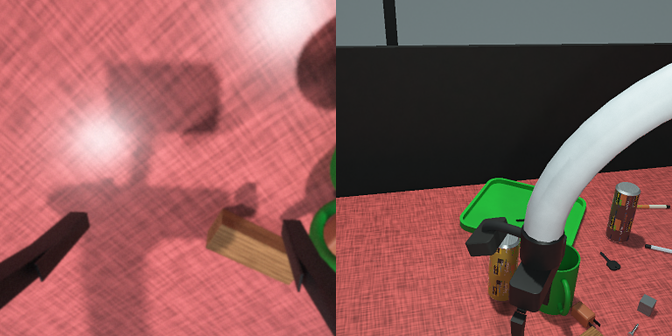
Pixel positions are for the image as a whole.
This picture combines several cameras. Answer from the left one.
Operator: When you look at this picture and think about how far things are from the camera, which would you say is nearer, pixel (157, 319) or pixel (137, 95)?
Robot: pixel (137, 95)
Operator: Work out how much farther pixel (143, 228) lies from the camera than the block near (249, 245) does. [millimetres]
Robot: 46
Operator: Can you estimate how far the block near (249, 245) is from pixel (157, 319)? [millimetres]
Robot: 162
Operator: In this picture, how far from the camera is pixel (217, 188)? [millimetres]
Robot: 215
Operator: Range to pixel (246, 214)? [millimetres]
Robot: 219
Operator: Hey, which is nearer the camera, pixel (202, 217) or pixel (283, 80)?
Robot: pixel (283, 80)
